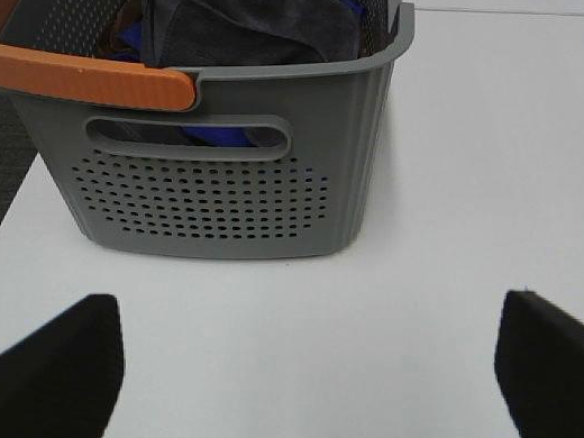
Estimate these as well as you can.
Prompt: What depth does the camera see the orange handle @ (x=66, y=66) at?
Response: ~28.5cm

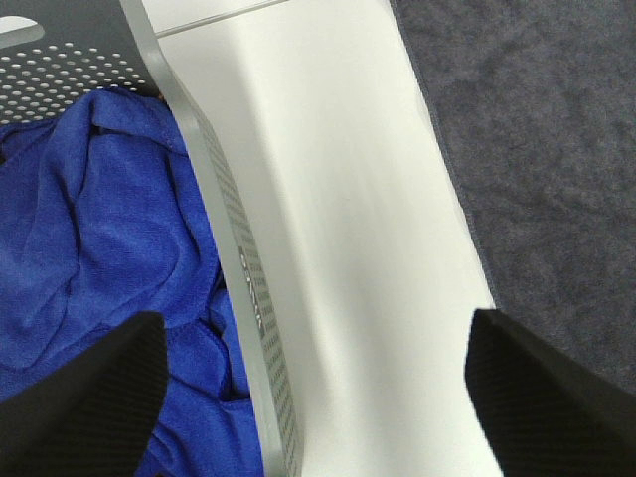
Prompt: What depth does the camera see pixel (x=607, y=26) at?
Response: ~41.6cm

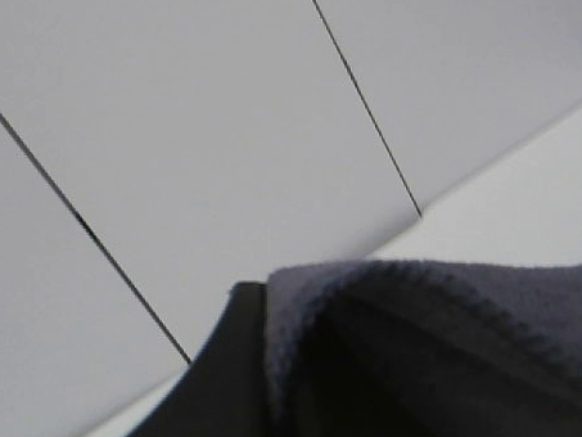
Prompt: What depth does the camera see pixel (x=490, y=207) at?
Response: ~89.6cm

